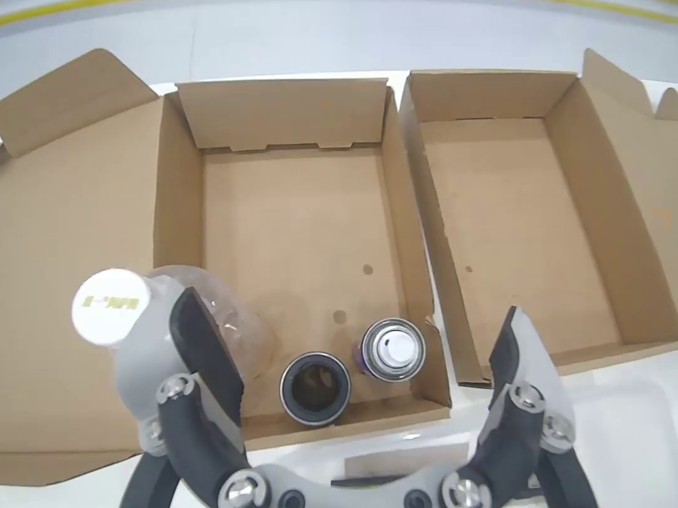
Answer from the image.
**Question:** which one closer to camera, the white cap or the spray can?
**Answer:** white cap

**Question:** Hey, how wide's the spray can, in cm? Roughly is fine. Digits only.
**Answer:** 4

